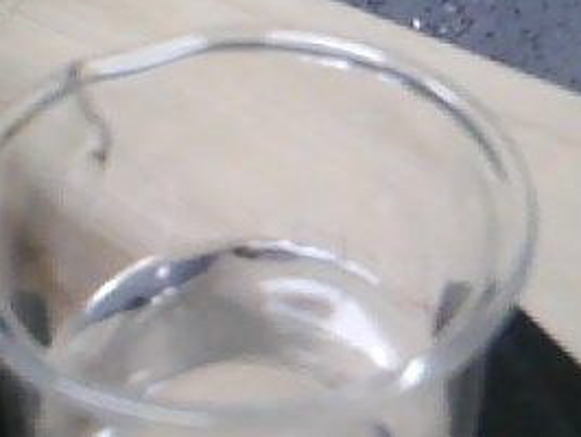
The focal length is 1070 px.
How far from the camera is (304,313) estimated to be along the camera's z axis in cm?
15.4

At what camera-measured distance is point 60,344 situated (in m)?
0.15

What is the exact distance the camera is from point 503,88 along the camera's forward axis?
0.861ft

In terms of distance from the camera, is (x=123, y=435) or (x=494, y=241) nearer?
(x=123, y=435)

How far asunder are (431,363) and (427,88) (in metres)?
0.07

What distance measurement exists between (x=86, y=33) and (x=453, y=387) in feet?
0.61

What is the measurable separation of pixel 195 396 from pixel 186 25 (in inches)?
5.83

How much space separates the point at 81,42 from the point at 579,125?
12.4 cm

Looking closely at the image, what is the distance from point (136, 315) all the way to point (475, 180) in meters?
0.05

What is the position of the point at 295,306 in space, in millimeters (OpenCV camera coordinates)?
(1, 12, 154)

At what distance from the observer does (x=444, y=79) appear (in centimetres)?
25.8

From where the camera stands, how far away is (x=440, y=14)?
307 mm

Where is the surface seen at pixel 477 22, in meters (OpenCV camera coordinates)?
(0.054, -0.056, 0.305)

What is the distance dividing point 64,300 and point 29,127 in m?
0.03

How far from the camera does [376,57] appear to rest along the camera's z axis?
222 mm

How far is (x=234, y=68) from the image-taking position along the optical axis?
13.2 cm

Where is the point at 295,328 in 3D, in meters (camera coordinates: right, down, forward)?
(0.001, 0.015, 0.152)

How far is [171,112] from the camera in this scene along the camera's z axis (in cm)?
14.0

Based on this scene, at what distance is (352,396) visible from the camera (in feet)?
0.34
